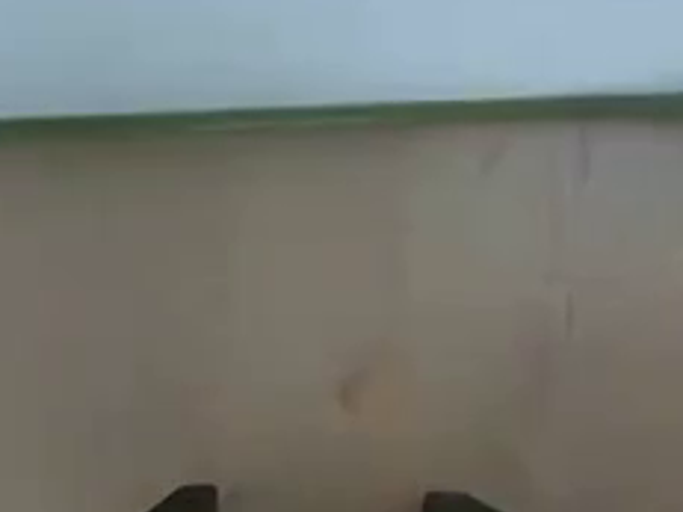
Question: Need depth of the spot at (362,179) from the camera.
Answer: approximately 0.093 meters

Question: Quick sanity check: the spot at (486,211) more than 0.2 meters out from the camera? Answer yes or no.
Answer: no

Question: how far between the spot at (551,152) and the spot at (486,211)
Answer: approximately 0.008 meters

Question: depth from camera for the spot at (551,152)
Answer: approximately 0.095 meters

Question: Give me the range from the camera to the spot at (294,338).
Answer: approximately 0.094 meters

